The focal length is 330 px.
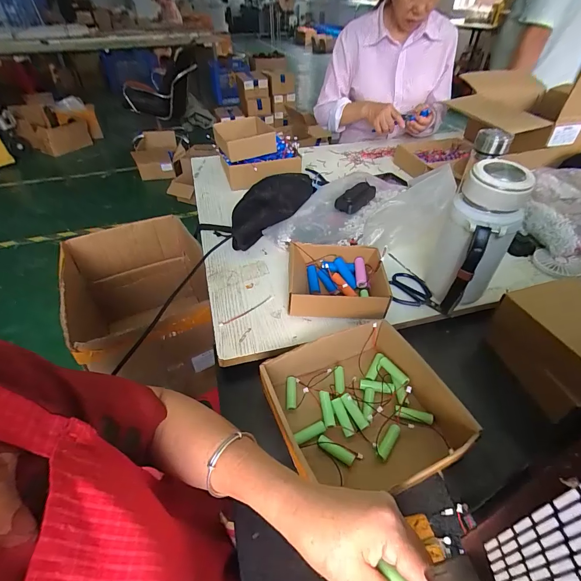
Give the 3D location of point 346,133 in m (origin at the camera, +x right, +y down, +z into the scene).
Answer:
(0.217, -0.608, 1.274)

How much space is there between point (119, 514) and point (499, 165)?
1.881 feet

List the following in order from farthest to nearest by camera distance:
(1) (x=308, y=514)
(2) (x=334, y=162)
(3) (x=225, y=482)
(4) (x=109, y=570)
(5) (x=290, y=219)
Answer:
(2) (x=334, y=162)
(5) (x=290, y=219)
(3) (x=225, y=482)
(1) (x=308, y=514)
(4) (x=109, y=570)

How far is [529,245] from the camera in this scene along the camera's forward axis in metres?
0.668

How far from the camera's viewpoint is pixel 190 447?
0.313m

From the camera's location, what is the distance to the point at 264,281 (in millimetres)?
620

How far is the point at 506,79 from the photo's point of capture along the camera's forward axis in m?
1.124

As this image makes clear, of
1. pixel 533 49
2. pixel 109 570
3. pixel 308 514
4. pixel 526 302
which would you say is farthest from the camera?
pixel 533 49

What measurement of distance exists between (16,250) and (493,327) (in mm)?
2792

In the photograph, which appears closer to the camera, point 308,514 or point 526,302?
point 308,514

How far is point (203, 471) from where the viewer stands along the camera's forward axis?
0.309m

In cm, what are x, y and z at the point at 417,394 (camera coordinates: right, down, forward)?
(17.6, 14.4, 45.6)

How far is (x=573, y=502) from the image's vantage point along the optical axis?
0.353ft

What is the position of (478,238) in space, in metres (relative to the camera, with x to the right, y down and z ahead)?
(0.261, -0.072, 0.457)

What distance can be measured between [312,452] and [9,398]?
316 millimetres

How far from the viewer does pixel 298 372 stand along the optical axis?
0.493m

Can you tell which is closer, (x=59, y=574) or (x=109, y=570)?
(x=59, y=574)

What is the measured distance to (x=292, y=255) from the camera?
628 mm

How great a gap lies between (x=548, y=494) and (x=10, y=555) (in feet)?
0.814

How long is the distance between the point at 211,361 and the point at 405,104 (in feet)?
3.522

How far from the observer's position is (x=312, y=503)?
245 millimetres

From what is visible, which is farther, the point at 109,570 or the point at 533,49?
the point at 533,49
